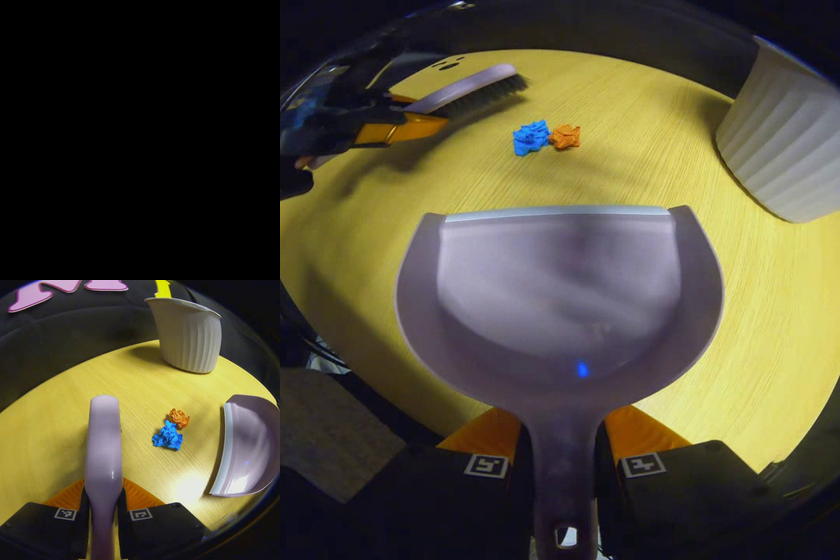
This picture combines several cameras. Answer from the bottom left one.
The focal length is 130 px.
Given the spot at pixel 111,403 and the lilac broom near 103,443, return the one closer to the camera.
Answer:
It looks like the lilac broom near 103,443 is nearer.
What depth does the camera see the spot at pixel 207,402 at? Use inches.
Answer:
Close to 9.9 inches.
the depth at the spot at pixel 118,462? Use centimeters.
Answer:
I'd estimate 11.1 centimeters.
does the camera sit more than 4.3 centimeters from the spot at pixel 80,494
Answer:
yes
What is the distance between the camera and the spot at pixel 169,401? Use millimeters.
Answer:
243 millimeters, roughly.
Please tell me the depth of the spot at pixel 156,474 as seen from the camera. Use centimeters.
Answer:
Its depth is about 16.7 centimeters.
